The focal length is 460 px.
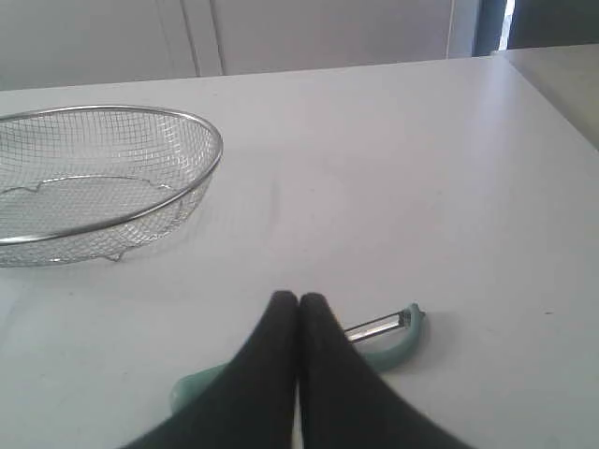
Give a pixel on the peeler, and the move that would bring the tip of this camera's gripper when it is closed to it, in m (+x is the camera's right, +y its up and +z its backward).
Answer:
[399,339], offset (0.062, -0.052, -0.174)

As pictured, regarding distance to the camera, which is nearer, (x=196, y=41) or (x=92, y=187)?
(x=92, y=187)

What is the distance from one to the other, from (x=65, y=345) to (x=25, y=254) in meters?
0.072

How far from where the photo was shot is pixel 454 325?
0.296 meters

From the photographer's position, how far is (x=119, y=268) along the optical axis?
0.376m

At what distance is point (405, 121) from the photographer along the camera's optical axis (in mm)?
521

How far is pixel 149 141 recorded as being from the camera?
464 mm

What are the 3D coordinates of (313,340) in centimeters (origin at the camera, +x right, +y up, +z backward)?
(0.3, -2.7, -9.1)

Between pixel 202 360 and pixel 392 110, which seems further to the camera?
pixel 392 110

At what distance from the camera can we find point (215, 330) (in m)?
0.317

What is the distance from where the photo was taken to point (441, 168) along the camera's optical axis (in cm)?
43.8

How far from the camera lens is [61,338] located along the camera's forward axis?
0.331 metres

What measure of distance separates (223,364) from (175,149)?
0.233 meters

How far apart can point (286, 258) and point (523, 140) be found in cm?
27.5

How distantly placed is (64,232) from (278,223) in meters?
0.167

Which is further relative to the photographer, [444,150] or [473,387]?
[444,150]

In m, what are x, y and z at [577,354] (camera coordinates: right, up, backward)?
(0.162, -0.087, -0.271)

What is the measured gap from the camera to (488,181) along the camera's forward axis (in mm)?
415

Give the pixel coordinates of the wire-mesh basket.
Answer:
(111, 224)
